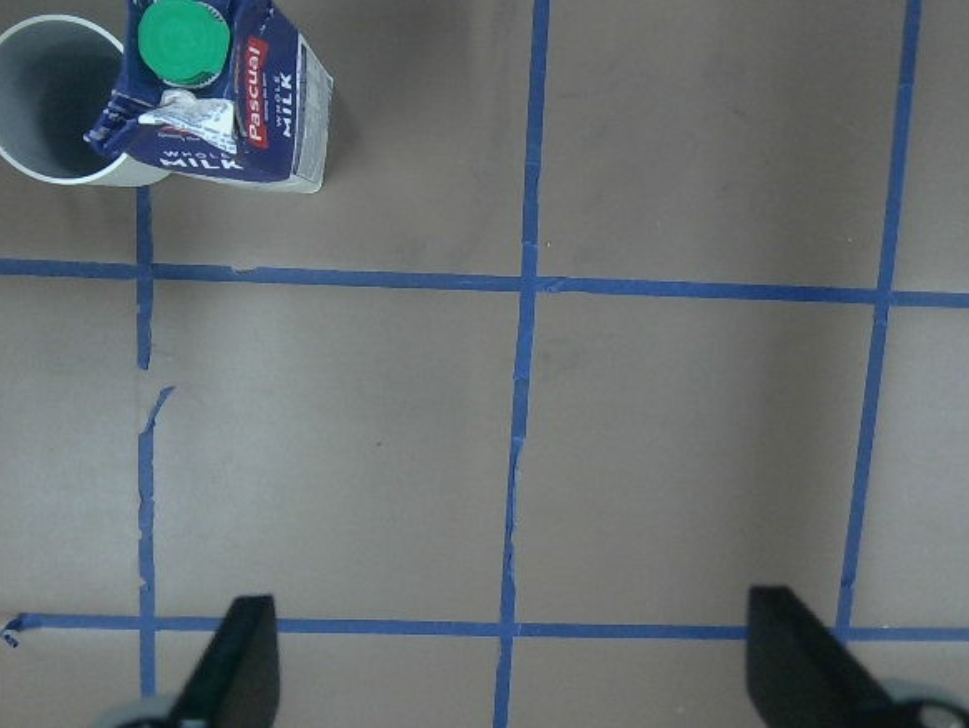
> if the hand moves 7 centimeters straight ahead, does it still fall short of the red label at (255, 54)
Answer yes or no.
yes
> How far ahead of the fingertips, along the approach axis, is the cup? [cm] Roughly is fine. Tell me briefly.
I'd say 28 centimeters.
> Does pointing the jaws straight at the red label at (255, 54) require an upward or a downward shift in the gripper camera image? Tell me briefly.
Should be up.
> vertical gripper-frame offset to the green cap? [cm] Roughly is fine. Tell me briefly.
15 centimeters up relative to the gripper axis.
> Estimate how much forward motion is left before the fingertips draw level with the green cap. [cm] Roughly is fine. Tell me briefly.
14 centimeters or so.
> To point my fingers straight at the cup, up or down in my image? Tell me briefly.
Up, as the camera sees it.
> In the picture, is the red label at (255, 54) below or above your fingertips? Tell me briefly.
In the picture, the red label at (255, 54) is above the fingertips.
